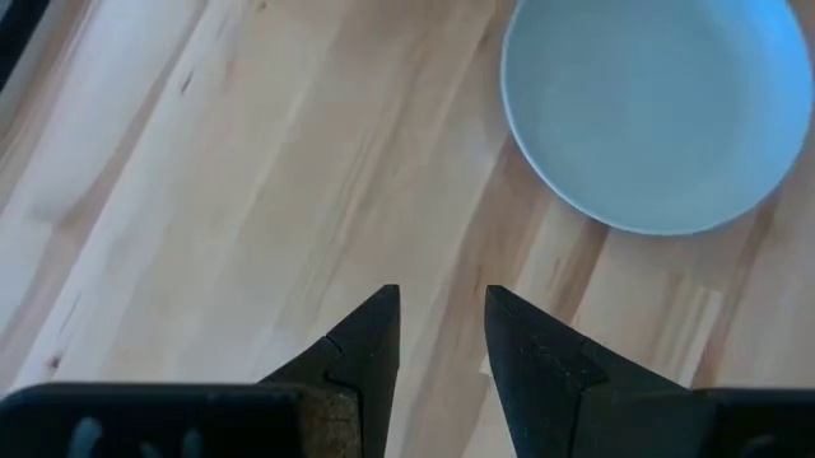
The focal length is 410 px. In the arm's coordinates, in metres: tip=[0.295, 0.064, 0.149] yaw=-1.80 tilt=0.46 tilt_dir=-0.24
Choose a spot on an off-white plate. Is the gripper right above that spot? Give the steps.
Off-white plate: at (657, 87)
Going straight down, the gripper lands at: (425, 290)
Gap right in the picture ≈ 0.160 m
Gap up in the picture ≈ 0.137 m
Picture right, in the arm's axes = (cos(yaw), sin(yaw)) = (cos(-1.80), sin(-1.80)) = (-0.227, -0.974)
Picture up, in the arm's axes = (-sin(yaw), cos(yaw)) = (0.974, -0.227)
Move = gap right × picture right + gap up × picture up = 0.160 × (-0.227, -0.974) + 0.137 × (0.974, -0.227) = (0.097, -0.187) m
Target = tip + move = (0.295, 0.064) + (0.097, -0.187) = (0.392, -0.123) m
Distance to move = √(0.097² + (-0.187)²) = 0.211 m
Lined up (within 0.02 m)? 0.211 ≥ 0.02, so no
